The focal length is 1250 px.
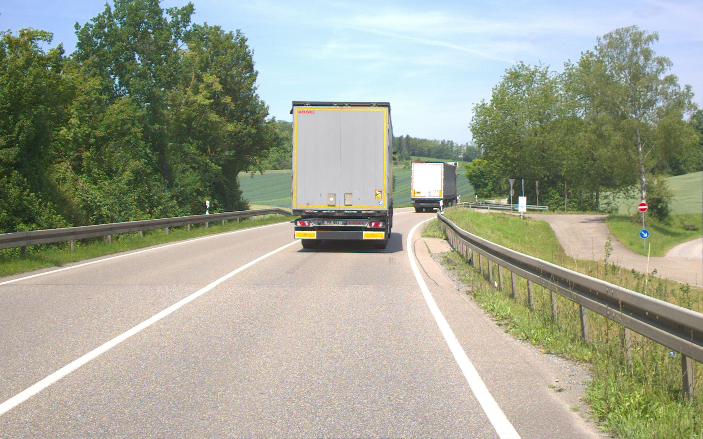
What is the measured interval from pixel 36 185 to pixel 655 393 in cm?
3026

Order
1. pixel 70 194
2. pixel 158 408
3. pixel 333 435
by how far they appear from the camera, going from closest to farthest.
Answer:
pixel 333 435, pixel 158 408, pixel 70 194

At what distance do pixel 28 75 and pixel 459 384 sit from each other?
2822 centimetres

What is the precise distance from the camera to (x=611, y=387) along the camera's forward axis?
29.8 feet

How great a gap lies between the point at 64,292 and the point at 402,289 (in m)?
5.44

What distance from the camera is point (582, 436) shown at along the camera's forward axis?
26.4 feet

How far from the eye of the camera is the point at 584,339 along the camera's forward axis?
12.1 meters

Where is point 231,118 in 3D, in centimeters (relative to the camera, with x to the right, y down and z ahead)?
(-610, -497, 6486)

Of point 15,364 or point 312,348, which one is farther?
point 312,348

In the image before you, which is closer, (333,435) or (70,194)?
(333,435)

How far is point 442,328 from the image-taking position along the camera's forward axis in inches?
569

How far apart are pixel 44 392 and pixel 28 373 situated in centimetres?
123

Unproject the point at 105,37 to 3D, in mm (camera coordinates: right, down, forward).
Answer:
(-10812, -7827, 55741)

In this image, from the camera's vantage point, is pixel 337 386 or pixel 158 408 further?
pixel 337 386

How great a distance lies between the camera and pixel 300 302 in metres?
17.9

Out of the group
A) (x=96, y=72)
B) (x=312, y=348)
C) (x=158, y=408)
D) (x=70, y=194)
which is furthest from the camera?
(x=96, y=72)

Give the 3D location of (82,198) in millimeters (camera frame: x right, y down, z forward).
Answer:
(-9322, -570, 43877)

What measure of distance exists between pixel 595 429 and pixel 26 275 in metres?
17.5

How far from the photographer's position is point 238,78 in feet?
221

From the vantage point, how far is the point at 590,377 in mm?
10574

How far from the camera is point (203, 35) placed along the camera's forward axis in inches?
2359

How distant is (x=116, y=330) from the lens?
14255mm

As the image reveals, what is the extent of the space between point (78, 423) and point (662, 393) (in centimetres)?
401
